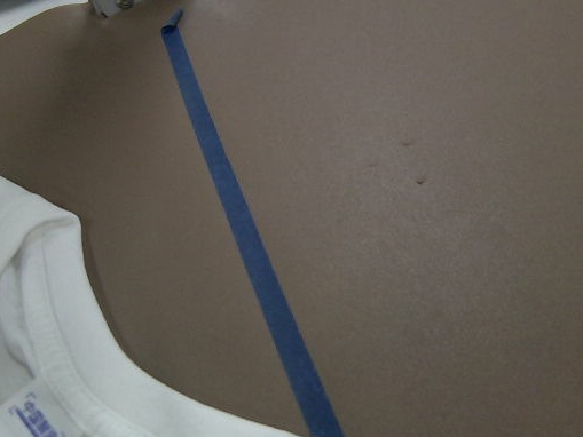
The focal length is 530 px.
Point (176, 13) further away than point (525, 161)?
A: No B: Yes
B
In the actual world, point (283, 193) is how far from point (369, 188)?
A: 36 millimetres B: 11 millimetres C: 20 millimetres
A
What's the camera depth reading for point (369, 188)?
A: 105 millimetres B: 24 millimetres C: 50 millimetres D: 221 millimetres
D
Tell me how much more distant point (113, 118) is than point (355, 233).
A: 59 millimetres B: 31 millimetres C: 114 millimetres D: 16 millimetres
A
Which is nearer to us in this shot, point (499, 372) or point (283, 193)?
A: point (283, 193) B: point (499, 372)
B
